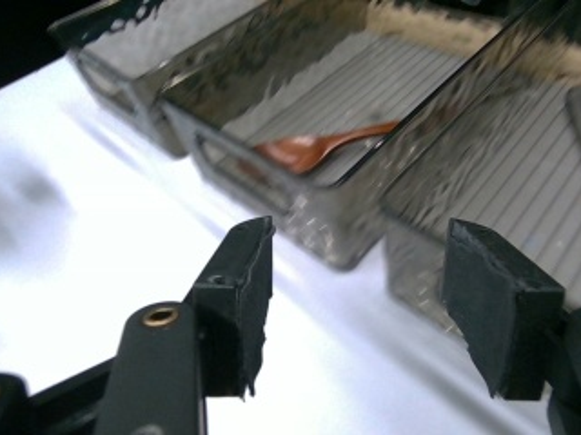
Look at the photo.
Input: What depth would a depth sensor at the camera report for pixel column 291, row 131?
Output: 32.7 cm
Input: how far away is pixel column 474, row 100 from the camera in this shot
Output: 19.7 cm
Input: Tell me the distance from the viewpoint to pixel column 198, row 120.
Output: 23.5 cm
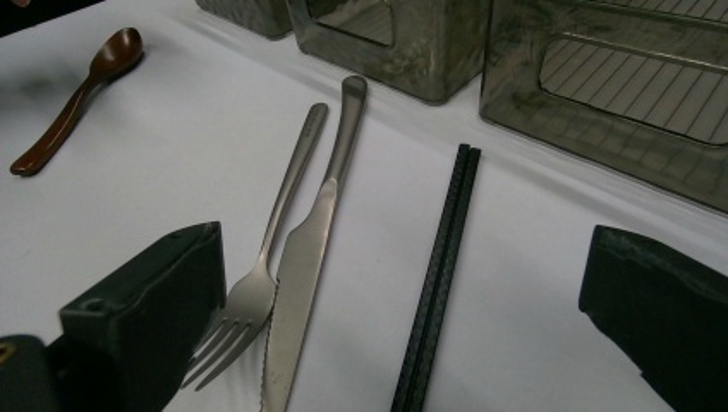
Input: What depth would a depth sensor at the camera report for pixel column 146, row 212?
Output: 21.6 cm
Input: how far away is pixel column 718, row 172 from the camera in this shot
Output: 15.5 cm
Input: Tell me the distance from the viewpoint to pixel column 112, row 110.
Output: 29.8 cm
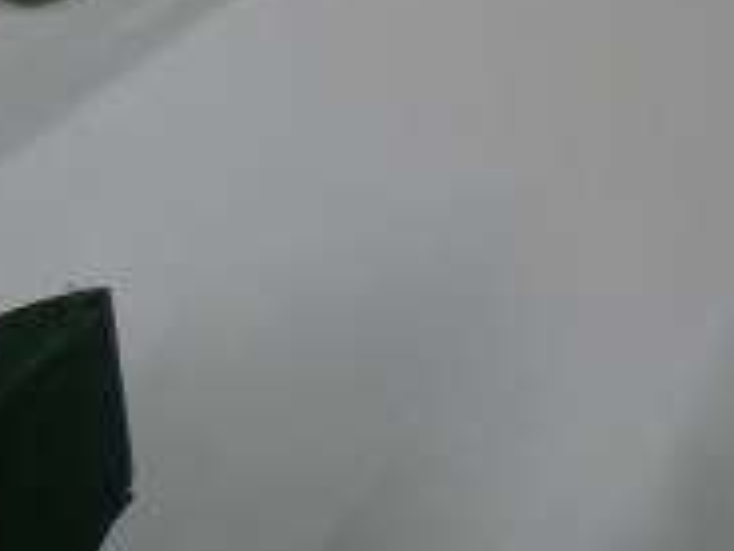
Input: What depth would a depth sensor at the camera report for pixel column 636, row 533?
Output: 13.2 cm
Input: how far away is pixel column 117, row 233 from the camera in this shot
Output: 17.0 cm
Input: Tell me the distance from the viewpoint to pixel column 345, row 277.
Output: 16.4 cm
